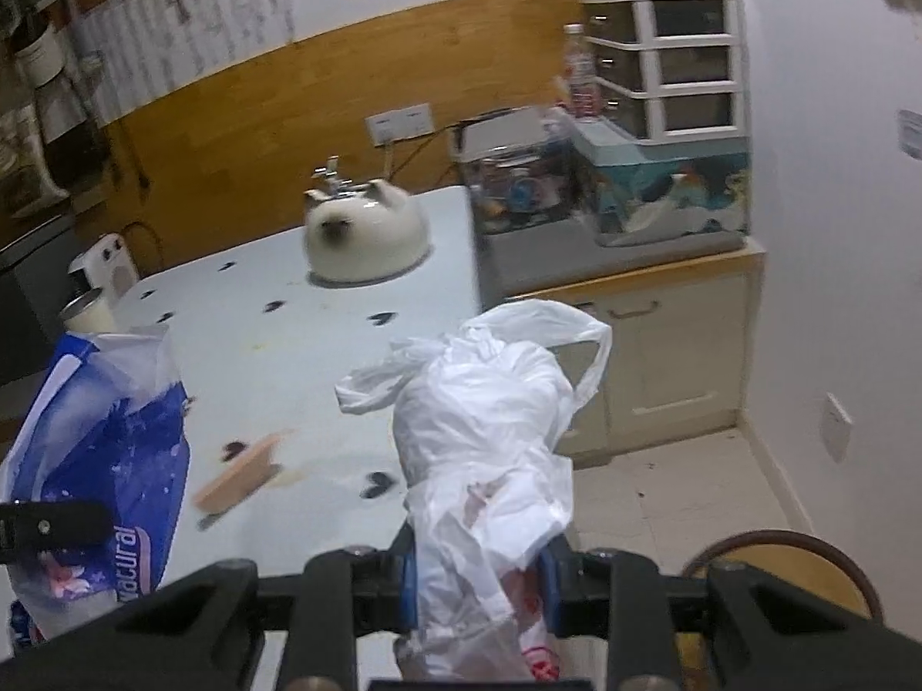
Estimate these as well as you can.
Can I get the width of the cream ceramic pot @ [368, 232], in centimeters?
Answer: Maybe 16.3 cm.
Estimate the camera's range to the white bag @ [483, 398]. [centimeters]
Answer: Its depth is about 14.2 cm.
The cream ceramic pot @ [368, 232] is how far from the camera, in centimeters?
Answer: Around 68.3 cm.
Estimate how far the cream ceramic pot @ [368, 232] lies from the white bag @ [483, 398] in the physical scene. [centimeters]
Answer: That's roughly 59.2 cm.
